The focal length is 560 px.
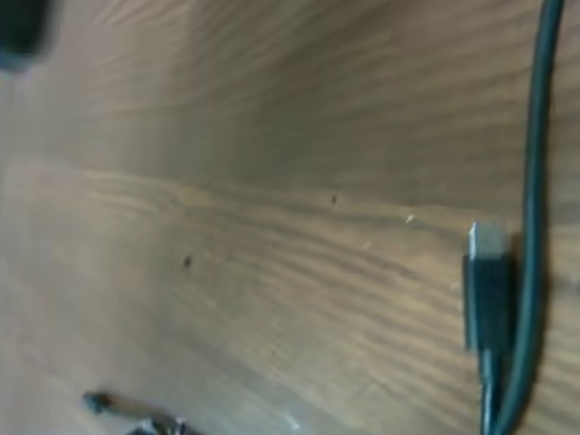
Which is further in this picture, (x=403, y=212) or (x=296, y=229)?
(x=296, y=229)

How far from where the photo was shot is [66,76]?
1.732 feet

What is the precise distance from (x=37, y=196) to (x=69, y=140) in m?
0.114

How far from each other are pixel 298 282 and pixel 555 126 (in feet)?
0.361

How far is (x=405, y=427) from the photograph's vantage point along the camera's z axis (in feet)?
0.510

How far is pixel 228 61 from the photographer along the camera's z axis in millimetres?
271

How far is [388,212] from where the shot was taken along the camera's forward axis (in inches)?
6.71

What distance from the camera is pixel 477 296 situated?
0.130 metres

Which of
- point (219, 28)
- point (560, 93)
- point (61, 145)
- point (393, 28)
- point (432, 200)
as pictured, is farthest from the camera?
point (61, 145)

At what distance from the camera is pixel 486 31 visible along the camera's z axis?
0.479ft

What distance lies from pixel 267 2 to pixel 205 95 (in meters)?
0.061

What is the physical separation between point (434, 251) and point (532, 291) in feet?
0.112

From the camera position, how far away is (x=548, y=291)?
122mm

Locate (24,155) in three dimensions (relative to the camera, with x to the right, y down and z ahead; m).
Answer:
(-0.275, -0.064, 0.648)

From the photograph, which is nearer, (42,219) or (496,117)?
(496,117)

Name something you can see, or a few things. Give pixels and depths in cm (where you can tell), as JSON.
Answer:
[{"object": "wooden table", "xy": [272, 150], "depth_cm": 23.0}, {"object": "cables", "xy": [537, 150]}]

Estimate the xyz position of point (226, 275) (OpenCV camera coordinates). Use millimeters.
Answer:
(-27, 26, 252)

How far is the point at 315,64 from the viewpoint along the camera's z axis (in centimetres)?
21.1
